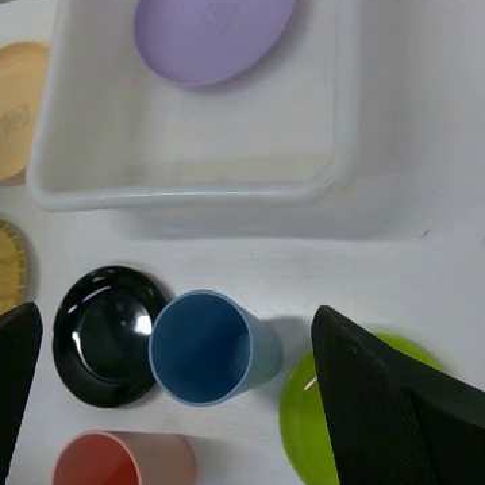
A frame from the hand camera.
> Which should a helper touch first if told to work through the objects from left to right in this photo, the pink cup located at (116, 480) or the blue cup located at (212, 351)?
the pink cup
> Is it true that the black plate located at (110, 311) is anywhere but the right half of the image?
yes
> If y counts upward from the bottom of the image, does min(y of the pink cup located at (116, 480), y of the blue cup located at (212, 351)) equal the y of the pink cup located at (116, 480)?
yes
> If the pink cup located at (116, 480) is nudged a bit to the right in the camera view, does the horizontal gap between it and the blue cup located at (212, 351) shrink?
yes
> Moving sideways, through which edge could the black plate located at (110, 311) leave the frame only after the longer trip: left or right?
right
